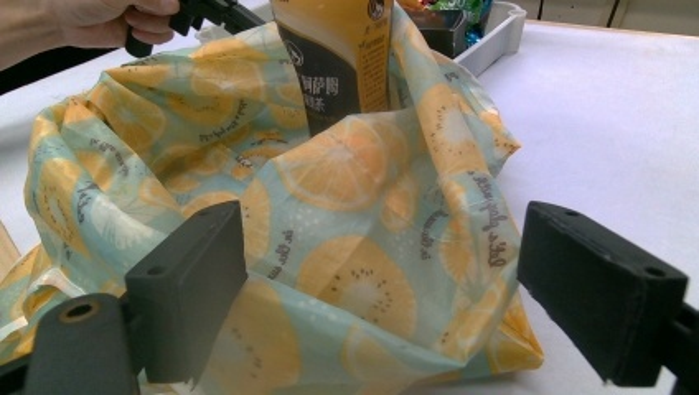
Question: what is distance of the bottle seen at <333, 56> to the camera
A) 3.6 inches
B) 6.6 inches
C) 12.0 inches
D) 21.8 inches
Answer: B) 6.6 inches

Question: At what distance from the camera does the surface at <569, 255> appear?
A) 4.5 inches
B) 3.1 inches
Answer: B) 3.1 inches

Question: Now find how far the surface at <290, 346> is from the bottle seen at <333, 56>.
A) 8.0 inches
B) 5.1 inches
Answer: B) 5.1 inches

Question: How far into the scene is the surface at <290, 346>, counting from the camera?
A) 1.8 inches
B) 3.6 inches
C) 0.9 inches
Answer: B) 3.6 inches

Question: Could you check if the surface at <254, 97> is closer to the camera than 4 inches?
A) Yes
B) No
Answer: B) No

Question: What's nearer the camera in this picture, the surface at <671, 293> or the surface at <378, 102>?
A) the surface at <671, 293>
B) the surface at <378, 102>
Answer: A) the surface at <671, 293>

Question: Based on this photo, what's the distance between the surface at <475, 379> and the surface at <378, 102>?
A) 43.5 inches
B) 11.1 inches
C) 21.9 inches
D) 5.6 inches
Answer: D) 5.6 inches

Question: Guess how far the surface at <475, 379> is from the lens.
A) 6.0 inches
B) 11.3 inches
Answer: A) 6.0 inches

